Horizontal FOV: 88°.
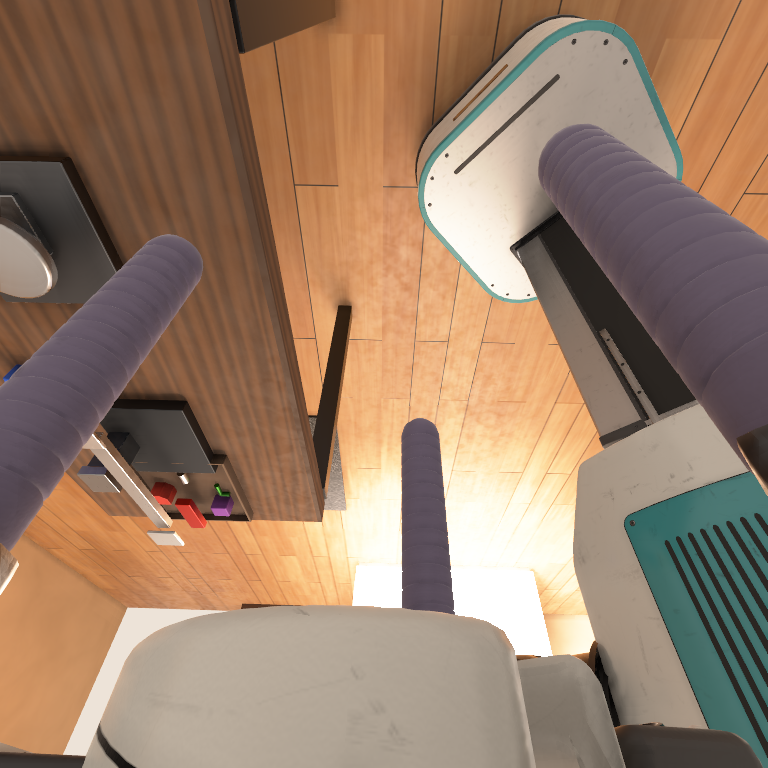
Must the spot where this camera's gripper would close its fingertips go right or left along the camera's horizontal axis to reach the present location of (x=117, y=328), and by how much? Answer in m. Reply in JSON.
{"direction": "left", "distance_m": 0.060}

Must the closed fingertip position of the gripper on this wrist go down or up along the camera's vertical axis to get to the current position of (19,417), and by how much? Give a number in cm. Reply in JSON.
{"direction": "down", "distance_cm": 3.4}

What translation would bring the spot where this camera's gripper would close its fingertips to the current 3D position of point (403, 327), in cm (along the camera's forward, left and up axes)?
(136.9, -7.4, 18.6)

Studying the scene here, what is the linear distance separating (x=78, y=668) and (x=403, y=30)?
16.377ft

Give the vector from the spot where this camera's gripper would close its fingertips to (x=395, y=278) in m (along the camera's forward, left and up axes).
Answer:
(1.224, -0.040, 0.334)

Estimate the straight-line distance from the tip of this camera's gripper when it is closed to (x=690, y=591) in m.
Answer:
0.29

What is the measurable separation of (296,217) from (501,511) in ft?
6.83

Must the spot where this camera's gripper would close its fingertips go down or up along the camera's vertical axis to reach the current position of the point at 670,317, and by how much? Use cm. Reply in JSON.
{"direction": "down", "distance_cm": 2.0}

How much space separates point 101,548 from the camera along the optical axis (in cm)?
305.9

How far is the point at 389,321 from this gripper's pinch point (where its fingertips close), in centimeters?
136.7

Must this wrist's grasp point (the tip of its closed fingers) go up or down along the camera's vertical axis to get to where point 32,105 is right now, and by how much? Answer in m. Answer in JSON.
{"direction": "up", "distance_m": 0.224}

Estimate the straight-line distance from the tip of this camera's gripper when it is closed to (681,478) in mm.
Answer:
297

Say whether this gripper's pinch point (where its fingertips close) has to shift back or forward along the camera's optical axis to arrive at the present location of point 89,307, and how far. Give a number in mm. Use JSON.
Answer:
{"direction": "back", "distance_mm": 49}

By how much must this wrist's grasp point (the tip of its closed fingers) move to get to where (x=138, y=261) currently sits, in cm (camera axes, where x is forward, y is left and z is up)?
(-3.4, 6.5, 0.4)

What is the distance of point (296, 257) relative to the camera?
131.7 centimetres

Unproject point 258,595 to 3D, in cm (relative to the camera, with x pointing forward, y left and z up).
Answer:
(374.1, 118.6, -199.8)

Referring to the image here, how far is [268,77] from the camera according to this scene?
98.2 centimetres

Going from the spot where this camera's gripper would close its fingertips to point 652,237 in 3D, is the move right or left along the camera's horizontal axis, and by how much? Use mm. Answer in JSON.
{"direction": "right", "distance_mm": 39}

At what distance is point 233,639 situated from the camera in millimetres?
38

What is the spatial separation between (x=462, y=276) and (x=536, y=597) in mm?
2655
